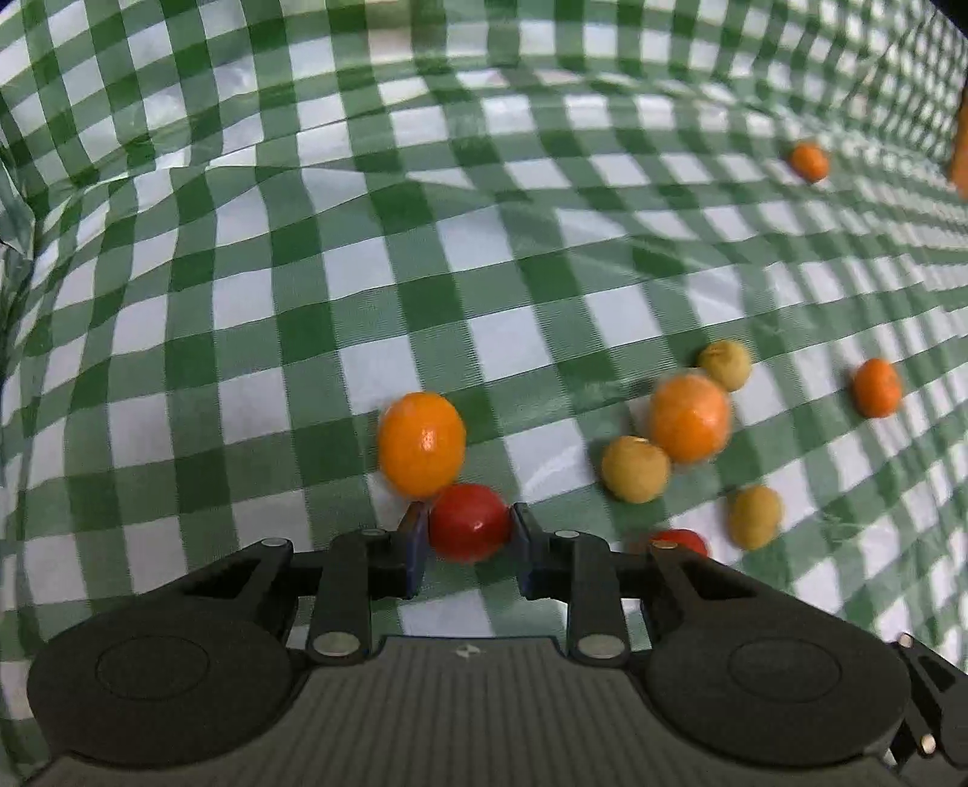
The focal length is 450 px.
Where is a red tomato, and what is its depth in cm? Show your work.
Location: (469, 517)
Edges: (470, 484), (470, 562)
Apparent size = 562 − 484 = 78 px
True size ≈ 2.6 cm
Distance = focal length × true size ÷ apparent size = 450 × 2.6 ÷ 78 = 15.0 cm
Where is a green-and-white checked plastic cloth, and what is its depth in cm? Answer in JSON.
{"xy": [270, 220], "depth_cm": 21.6}
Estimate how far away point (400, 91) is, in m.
0.262
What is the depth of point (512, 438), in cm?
18.9
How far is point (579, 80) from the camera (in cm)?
27.8
